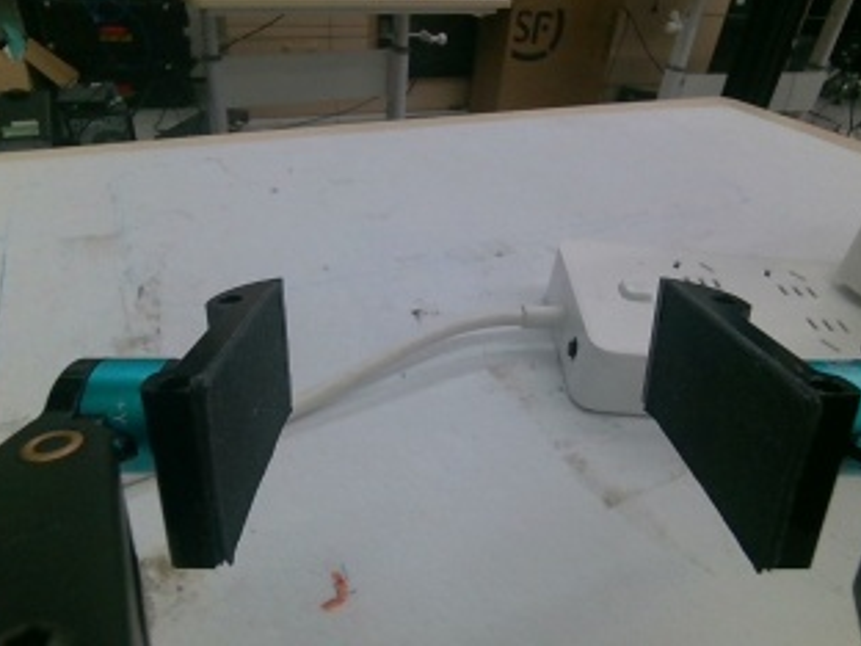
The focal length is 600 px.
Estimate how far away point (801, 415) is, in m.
0.071
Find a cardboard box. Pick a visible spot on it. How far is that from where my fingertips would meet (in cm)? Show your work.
Where the fingertips would meet: pixel (470, 325), depth ≈ 11.2 cm
Cardboard box: pixel (545, 42), depth ≈ 249.6 cm
Ahead = object depth - fingertip depth = 249.6 - 11.2 = 238.4 cm
Right of the fingertips ≈ 52.7 cm
Down from the fingertips ≈ -113.9 cm
Distance = sqrt(ahead^2 + right^2 + down^2) = sqrt(238.4^2 + 52.7^2 + (-113.9)^2) = 269.4 cm
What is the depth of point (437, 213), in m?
0.366
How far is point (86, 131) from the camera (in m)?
1.480
